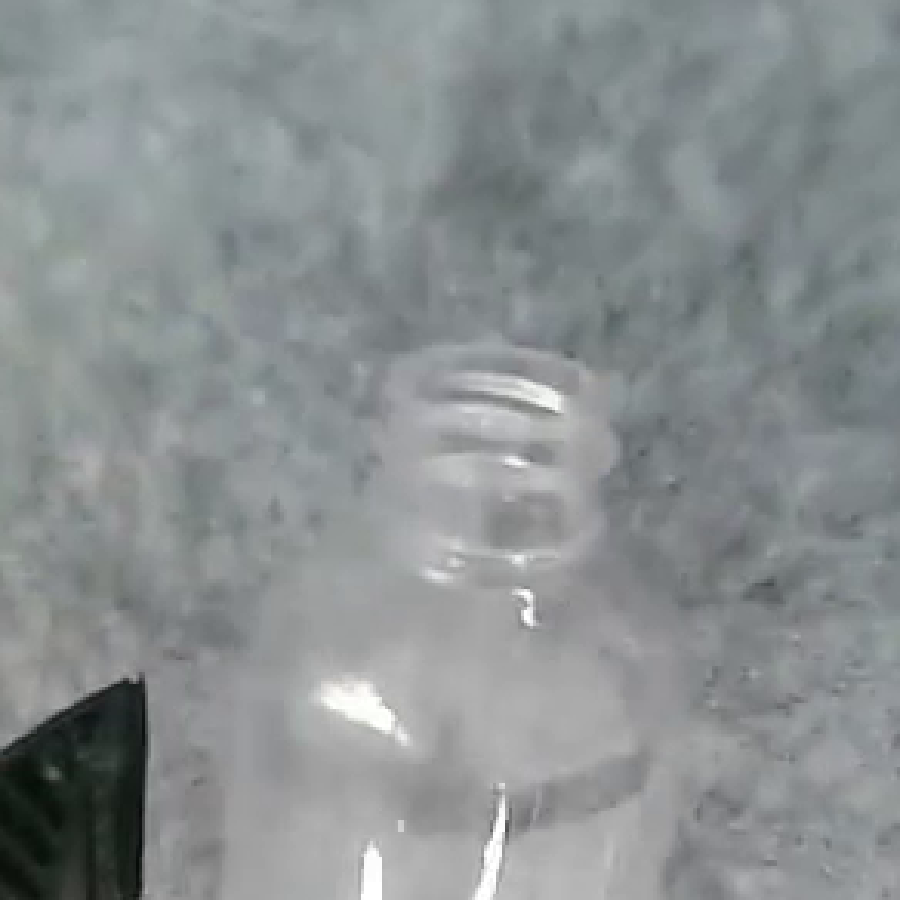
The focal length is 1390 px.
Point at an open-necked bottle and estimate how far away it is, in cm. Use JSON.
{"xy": [454, 701], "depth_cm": 13.4}
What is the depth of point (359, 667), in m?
0.134
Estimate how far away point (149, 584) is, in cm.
14.5
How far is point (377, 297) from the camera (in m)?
0.130
